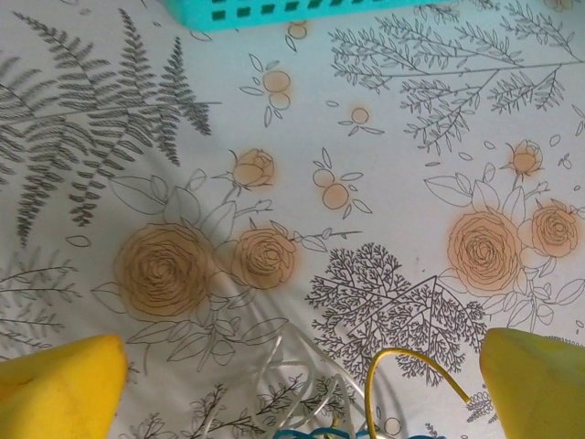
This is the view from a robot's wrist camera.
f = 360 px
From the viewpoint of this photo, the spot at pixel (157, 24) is 16 centimetres away.
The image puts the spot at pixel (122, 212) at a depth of 15 centimetres.
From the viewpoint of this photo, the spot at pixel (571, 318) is 17 centimetres away.
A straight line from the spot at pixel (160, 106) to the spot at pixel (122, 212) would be 5 centimetres long.
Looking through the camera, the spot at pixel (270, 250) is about 15 centimetres away.
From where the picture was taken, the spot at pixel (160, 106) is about 16 centimetres away.
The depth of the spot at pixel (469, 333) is 16 centimetres.
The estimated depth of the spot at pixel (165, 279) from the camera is 15 centimetres.
